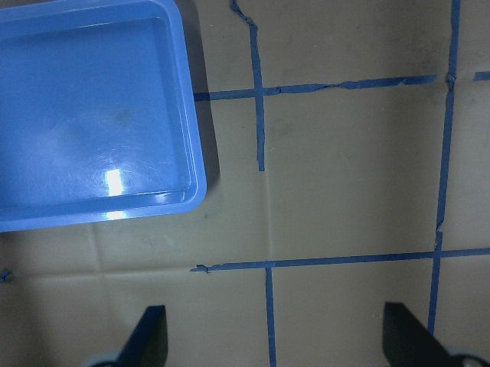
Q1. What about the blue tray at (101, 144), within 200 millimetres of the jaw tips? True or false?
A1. false

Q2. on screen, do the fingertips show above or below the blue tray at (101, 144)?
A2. below

